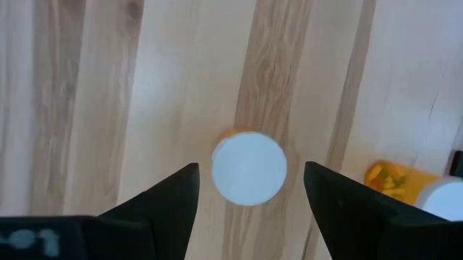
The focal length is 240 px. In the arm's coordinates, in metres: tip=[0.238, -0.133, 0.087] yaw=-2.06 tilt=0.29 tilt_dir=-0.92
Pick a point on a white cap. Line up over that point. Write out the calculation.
White cap: pixel (248, 155)
Where the gripper would land: (243, 160)
Error right in the picture ≈ 0.003 m
Error up in the picture ≈ 0.003 m
Picture right, in the arm's axes = (cos(yaw), sin(yaw)) = (cos(-2.06), sin(-2.06)) = (-0.470, -0.883)
Picture up, in the arm's axes = (-sin(yaw), cos(yaw)) = (0.883, -0.470)
Move = error right × picture right + error up × picture up = 0.003 × (-0.470, -0.883) + 0.003 × (0.883, -0.470) = (0.001, -0.004) m
Target = tip + move = (0.238, -0.133) + (0.001, -0.004) = (0.239, -0.137) m
Length of the move = √(0.001² + (-0.004)²) = 0.004 m
Lined up to begin with (within 0.02 m)? 0.004 < 0.02, so yes
